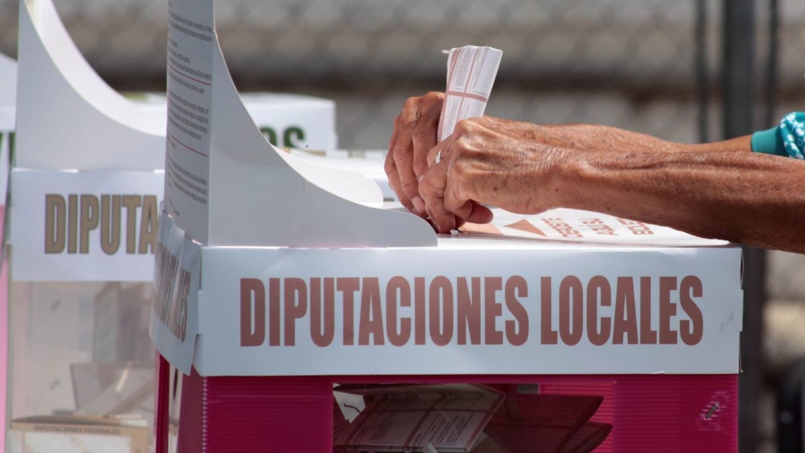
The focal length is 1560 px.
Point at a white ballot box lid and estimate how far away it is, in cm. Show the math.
Pixel: (455, 302)
Edges: (154, 310), (741, 298)
Span in the image = √((741 − 154)² + (310 − 298)²) = 587 px
Real span ≈ 43.0 cm
Depth = focal length × real span / span in the image = 1560 × 43.0 / 587 = 114.3 cm
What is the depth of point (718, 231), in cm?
120.0
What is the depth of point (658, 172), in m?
1.230
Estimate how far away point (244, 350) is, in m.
1.120
